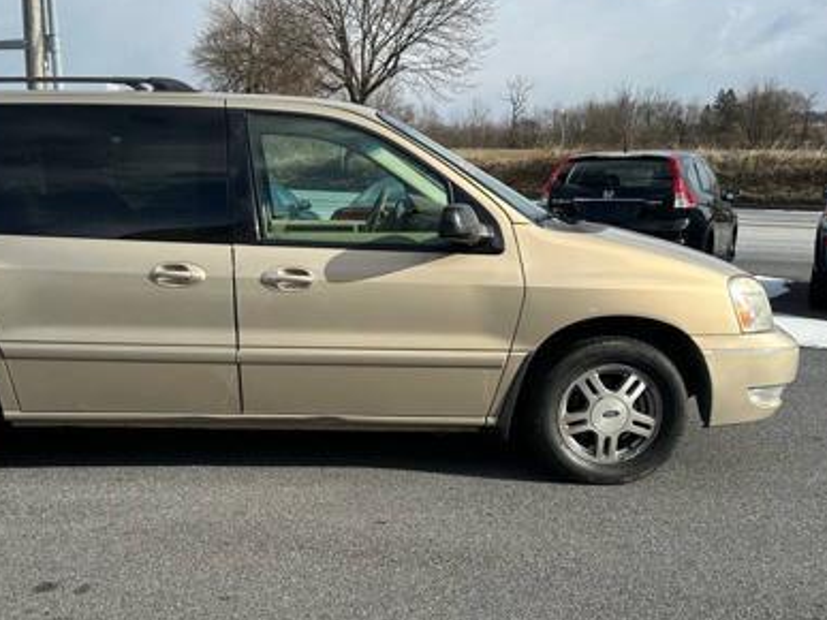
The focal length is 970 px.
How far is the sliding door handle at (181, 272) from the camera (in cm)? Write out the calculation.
Opposite edges: (149, 274), (206, 274)
Actual size: about 26.5 cm
Size in the image = 206 - 149 = 57 px
Depth = focal length * actual size / size in the image = 970 * 26.5 / 57 = 451.0 cm
